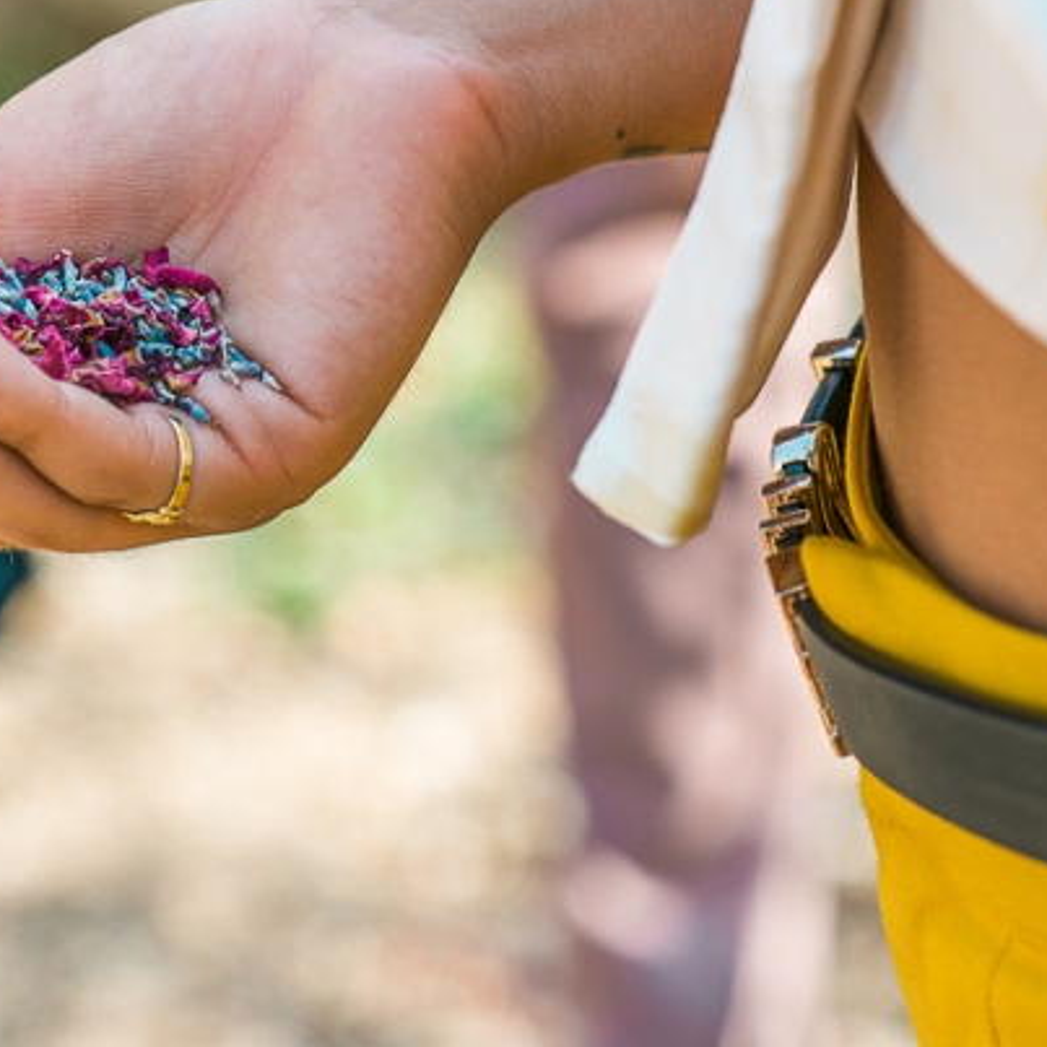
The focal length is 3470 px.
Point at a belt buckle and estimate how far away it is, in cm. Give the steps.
Pixel: (811, 502)
Edges: (822, 346), (832, 752)
Size in pixels = √((832 − 822)² + (752 − 346)²) = 406 px
True size ≈ 6.7 cm
Depth = focal length × true size / size in pixels = 3470 × 6.7 / 406 = 57.3 cm
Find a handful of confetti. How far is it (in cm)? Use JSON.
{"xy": [84, 320], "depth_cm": 62.0}
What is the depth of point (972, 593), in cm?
53.2
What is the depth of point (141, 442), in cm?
58.0
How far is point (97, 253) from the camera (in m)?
0.64
